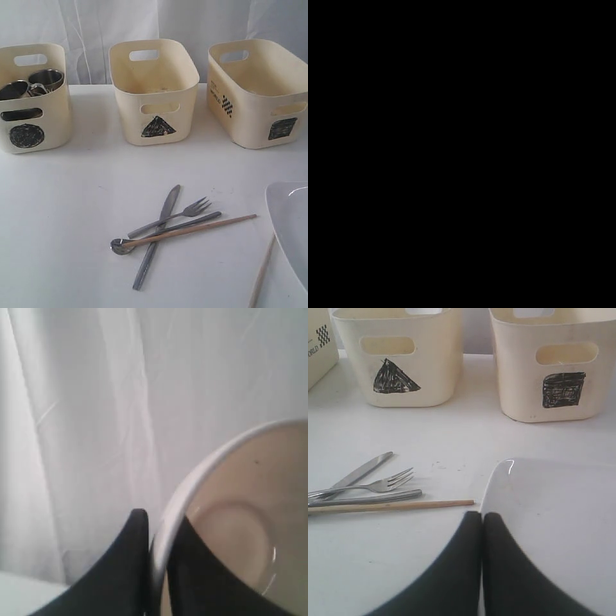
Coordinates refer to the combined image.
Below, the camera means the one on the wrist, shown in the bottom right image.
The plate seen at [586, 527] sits 24 centimeters from the gripper's fingertips.
